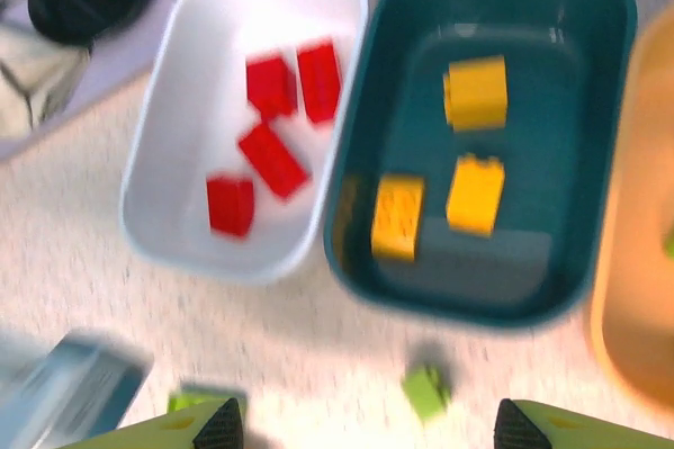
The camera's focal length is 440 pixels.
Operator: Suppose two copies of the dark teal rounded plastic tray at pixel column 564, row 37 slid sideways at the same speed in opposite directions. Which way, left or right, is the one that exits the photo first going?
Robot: Right
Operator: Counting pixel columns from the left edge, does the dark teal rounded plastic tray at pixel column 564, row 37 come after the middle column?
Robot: Yes
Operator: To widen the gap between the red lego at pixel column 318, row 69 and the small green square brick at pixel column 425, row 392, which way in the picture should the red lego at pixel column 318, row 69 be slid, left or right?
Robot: Left
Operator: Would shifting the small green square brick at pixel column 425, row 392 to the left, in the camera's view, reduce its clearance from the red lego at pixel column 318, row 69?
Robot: Yes
